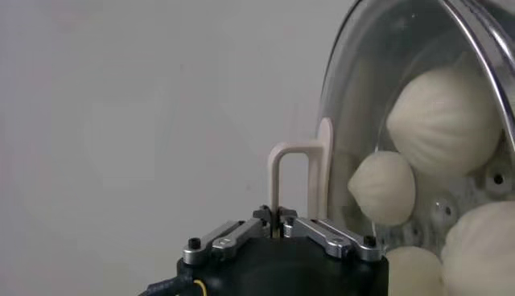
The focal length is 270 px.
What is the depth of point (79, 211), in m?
0.531
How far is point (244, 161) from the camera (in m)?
0.512
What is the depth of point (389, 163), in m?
0.267
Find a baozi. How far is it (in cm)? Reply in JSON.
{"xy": [381, 182], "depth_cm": 26.6}
